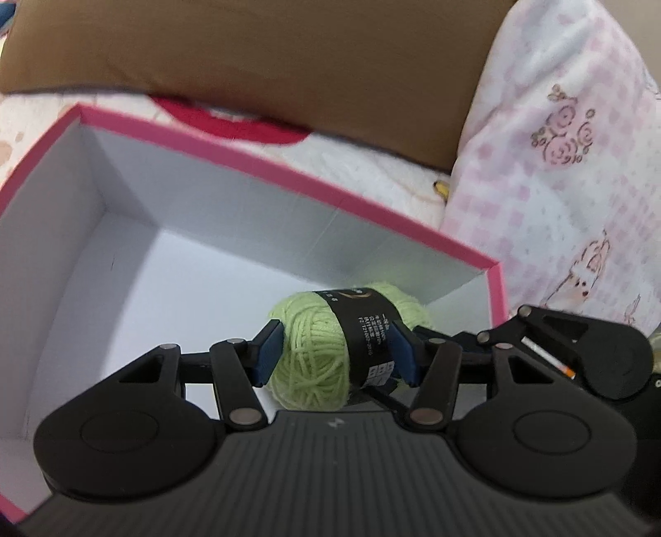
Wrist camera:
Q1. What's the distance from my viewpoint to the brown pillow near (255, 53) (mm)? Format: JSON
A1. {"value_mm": 222}

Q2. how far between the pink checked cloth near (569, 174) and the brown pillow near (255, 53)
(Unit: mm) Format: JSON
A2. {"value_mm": 314}

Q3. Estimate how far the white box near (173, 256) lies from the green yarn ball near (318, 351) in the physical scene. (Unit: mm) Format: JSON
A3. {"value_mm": 139}

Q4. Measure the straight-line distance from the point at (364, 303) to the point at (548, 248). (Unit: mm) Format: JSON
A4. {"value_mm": 220}

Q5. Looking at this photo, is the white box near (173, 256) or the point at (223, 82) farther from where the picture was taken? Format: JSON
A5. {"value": "point at (223, 82)"}

